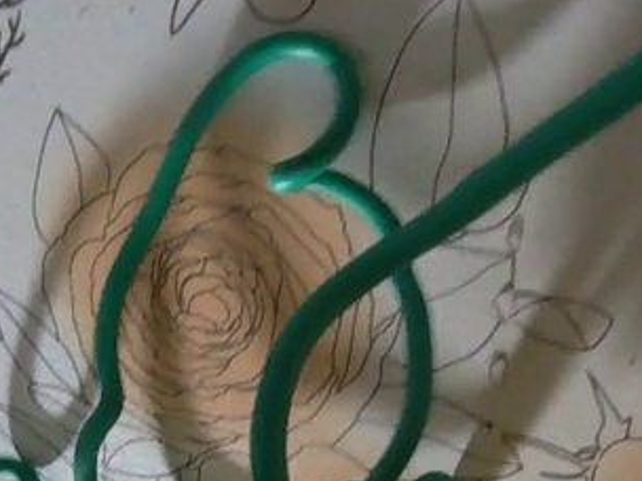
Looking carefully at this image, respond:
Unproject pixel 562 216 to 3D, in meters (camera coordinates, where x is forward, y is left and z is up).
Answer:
(0.085, -0.025, 0.002)

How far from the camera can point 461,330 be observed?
9.1 cm

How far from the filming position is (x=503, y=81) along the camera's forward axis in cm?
8.4

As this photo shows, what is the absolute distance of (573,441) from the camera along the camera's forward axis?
91mm

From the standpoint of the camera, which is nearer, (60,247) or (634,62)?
(634,62)

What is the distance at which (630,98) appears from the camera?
7.9 cm

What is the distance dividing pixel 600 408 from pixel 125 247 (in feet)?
0.19

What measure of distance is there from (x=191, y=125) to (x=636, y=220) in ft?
0.16

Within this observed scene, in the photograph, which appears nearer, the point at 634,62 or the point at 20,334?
the point at 634,62

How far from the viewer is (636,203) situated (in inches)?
3.29

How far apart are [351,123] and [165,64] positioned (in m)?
0.02

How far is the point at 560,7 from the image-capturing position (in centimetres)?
8.1

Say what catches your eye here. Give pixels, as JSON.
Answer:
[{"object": "green cable", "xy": [385, 342]}]

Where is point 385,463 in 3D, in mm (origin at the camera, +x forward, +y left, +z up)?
(96, -8, -26)

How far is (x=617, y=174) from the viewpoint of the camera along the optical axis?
3.28 inches

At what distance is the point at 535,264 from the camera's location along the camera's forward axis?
0.286 feet

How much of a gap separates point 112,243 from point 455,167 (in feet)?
0.13
